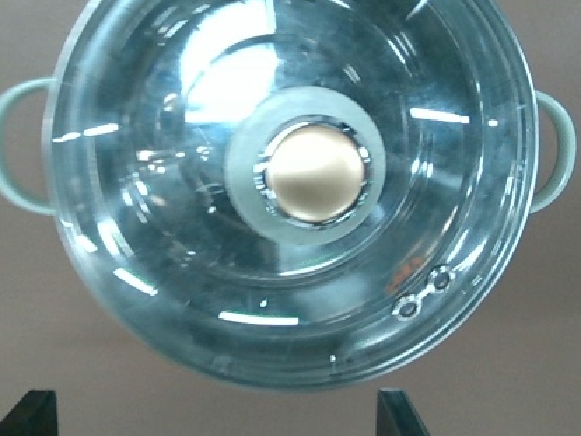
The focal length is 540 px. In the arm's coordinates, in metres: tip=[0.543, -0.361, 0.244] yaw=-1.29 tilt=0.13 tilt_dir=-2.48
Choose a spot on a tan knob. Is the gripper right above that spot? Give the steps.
Tan knob: at (319, 171)
Spot straight below the gripper: (222, 209)
Error right in the image ≈ 0.041 m
Error up in the image ≈ 0.059 m
Image right, in the arm's axes = (cos(yaw), sin(yaw)) = (cos(-1.29), sin(-1.29)) = (0.277, -0.961)
Image up, in the arm's axes = (-sin(yaw), cos(yaw)) = (0.961, 0.277)
Move = error right × image right + error up × image up = 0.041 × (0.277, -0.961) + 0.059 × (0.961, 0.277) = (0.068, -0.023) m
Goal = tip + move = (0.543, -0.361) + (0.068, -0.023) = (0.611, -0.384) m
Length of the move = √(0.068² + (-0.023)²) = 0.072 m
Lined up (within 0.02 m)? 0.072 ≥ 0.02, so no
